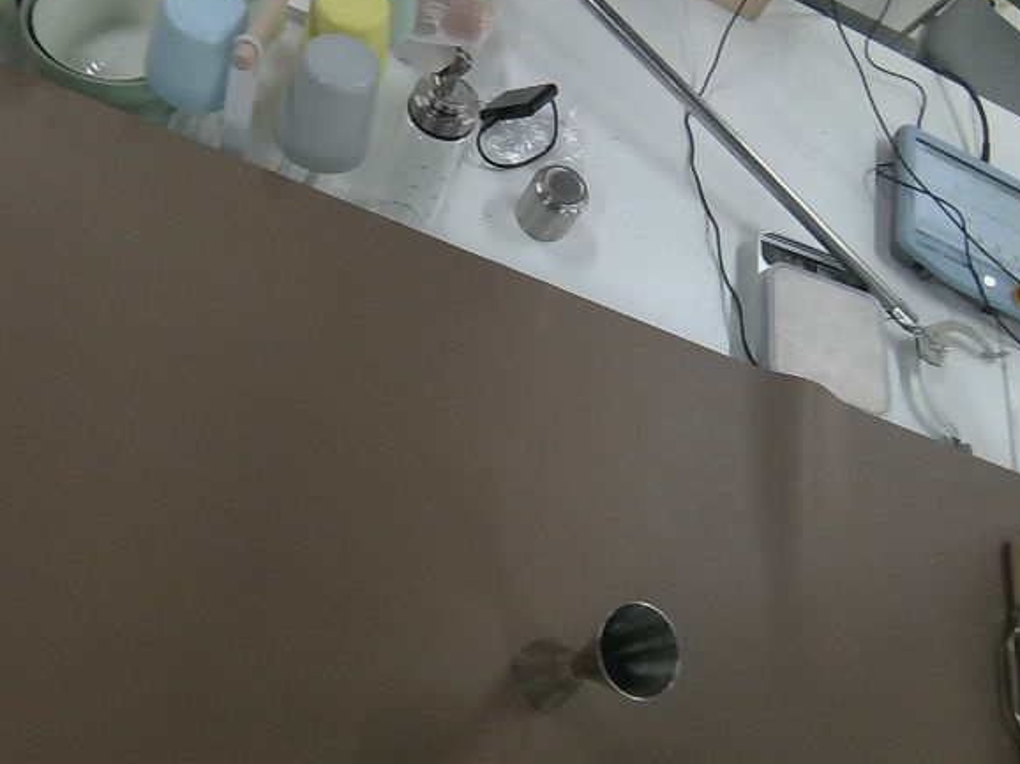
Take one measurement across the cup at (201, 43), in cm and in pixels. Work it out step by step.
Actual size ~ 5.3 cm
Edges: (155, 30), (229, 51)
Apparent size = sqrt((229 - 155)**2 + (51 - 30)**2) = 77 px
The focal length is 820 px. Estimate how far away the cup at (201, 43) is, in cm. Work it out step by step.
Depth = focal length * actual size / apparent size = 820 * 5.3 / 77 = 56.4 cm
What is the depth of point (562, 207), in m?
0.75
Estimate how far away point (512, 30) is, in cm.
90.9
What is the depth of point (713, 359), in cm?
66.6
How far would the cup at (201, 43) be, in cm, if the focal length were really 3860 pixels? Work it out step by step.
Depth = focal length * actual size / apparent size = 3860 * 5.3 / 77 = 265.7 cm
